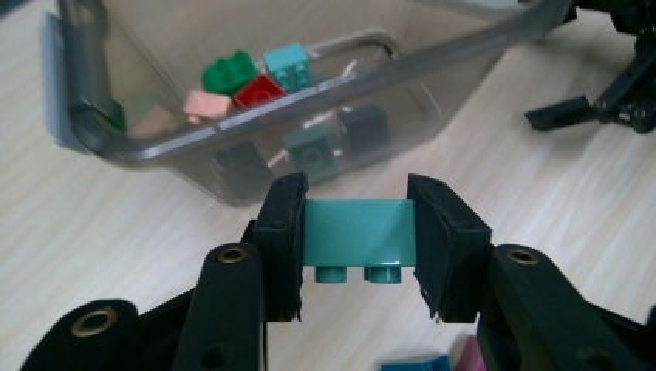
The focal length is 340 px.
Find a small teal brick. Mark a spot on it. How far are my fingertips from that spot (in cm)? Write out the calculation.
Where the fingertips would meet: pixel (356, 207), depth ≈ 11.4 cm
Small teal brick: pixel (285, 59), depth ≈ 26.2 cm
Forward = object depth - fingertip depth = 26.2 - 11.4 = 14.8 cm
Right of the fingertips ≈ -4.3 cm
Down from the fingertips ≈ -10.6 cm
Distance = sqrt(forward^2 + right^2 + down^2) = sqrt(14.8^2 + (-4.3)^2 + (-10.6)^2) = 18.7 cm
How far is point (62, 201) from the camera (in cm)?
26.4
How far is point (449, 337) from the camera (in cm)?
21.9
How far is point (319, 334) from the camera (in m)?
0.22
